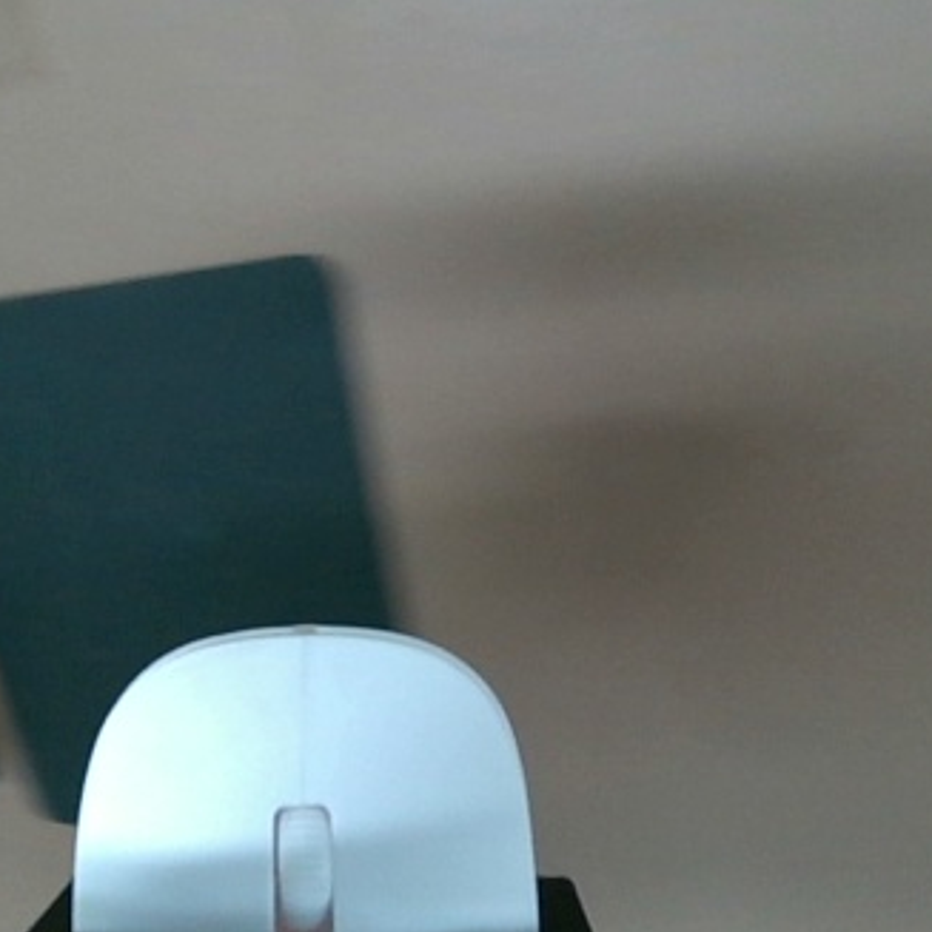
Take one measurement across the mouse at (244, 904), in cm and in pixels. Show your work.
Real size ≈ 5.8 cm
Opposite edges: (72, 904), (537, 904)
Size in pixels = 537 − 72 = 465 px
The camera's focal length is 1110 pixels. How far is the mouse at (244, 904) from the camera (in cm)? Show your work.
Depth = focal length × real size / size in pixels = 1110 × 5.8 / 465 = 13.8 cm
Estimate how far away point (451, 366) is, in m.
0.336
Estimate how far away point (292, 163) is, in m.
0.321
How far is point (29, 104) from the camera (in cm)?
32.8
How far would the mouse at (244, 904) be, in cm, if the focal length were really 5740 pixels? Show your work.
Depth = focal length × real size / size in pixels = 5740 × 5.8 / 465 = 71.6 cm
